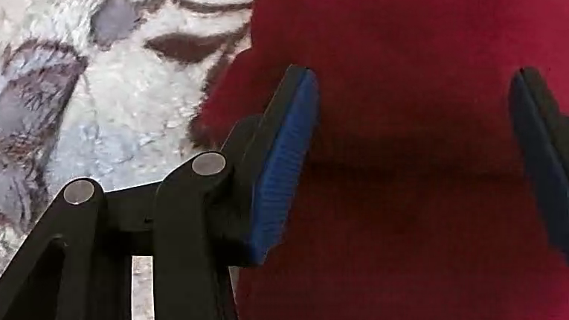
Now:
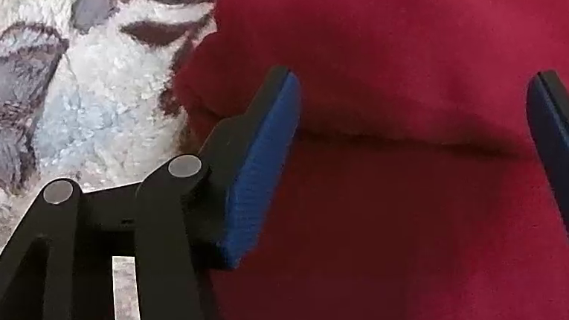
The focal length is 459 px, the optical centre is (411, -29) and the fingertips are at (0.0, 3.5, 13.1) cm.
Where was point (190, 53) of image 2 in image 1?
[224, 70]
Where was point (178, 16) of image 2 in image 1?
[213, 27]
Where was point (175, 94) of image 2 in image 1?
[207, 121]
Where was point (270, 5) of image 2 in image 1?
[314, 8]
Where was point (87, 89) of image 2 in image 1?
[106, 116]
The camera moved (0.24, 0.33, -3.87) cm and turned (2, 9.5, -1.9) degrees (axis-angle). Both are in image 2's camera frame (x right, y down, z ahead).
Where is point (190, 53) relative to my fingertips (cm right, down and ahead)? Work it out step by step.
In image 1: (224, 70)
Lens distortion: too large to triangulate
Estimated depth ≈ 17.6 cm
Right of the camera ≈ -9.4 cm
Down from the camera ≈ 3.5 cm
From the fingertips = (right, down, depth) − fingertips = (-9.4, 3.5, 17.6) − (0.0, 3.5, 13.1) = (-9.4, 0.0, 4.5) cm
Between the fingers? no
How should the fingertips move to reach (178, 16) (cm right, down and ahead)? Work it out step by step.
In image 1: (213, 27)
Lens distortion: too large to triangulate
Estimated depth ≈ 18.5 cm
Right of the camera ≈ -10.4 cm
Down from the camera ≈ 2.0 cm
From the fingertips = (right, down, depth) − fingertips = (-10.4, 2.0, 18.5) − (0.0, 3.5, 13.1) = (-10.4, -1.5, 5.4) cm
Between the fingers? no
